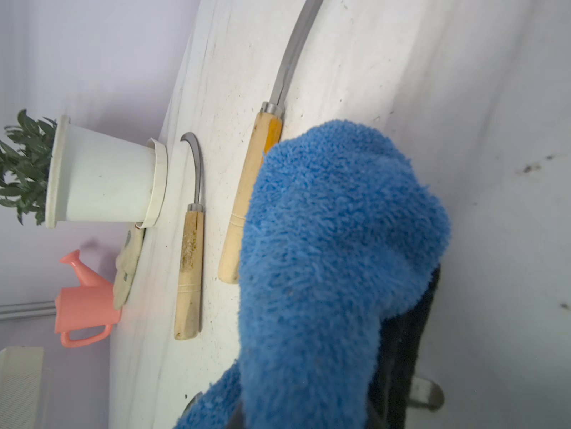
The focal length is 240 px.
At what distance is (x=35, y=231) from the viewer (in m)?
0.597

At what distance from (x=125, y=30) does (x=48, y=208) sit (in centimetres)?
29.4

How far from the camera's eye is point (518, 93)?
80 mm

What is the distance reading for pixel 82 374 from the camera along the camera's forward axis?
2.294ft

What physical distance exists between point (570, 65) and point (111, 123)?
0.629m

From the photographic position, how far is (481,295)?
0.084 m

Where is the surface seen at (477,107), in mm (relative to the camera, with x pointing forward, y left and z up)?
(90, -77, 40)

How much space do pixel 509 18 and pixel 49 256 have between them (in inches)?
35.79

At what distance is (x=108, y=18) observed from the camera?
1.315 ft

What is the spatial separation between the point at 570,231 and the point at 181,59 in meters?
0.568

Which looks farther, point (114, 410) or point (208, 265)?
point (114, 410)

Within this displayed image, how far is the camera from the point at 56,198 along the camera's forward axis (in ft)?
1.154

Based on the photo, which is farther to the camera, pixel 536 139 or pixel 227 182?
pixel 227 182

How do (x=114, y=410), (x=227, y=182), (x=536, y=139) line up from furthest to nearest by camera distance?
(x=114, y=410)
(x=227, y=182)
(x=536, y=139)

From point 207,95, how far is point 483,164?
1.085 ft

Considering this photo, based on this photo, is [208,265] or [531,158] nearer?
[531,158]

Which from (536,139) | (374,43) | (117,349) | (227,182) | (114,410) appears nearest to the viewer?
(536,139)

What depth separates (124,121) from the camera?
508 millimetres

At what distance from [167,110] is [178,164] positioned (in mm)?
165

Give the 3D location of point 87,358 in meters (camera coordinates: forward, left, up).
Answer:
(0.726, 0.557, -0.378)

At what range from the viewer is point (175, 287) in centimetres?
34.7

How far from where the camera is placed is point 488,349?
8.1 cm

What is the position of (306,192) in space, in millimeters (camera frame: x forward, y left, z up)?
(70, -6, 6)
